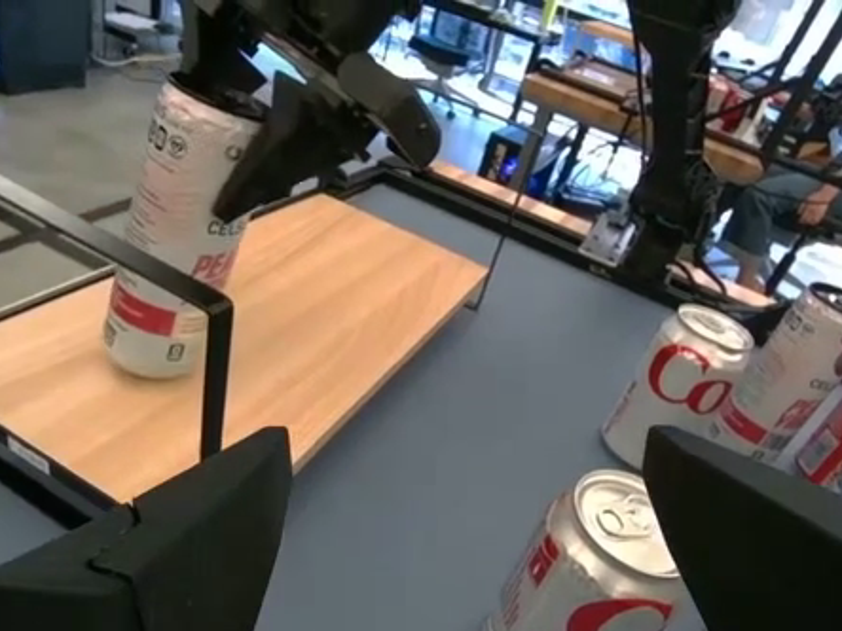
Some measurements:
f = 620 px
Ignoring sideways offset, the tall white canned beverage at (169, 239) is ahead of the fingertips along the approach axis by 20.2cm.
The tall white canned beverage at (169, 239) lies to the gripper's left.
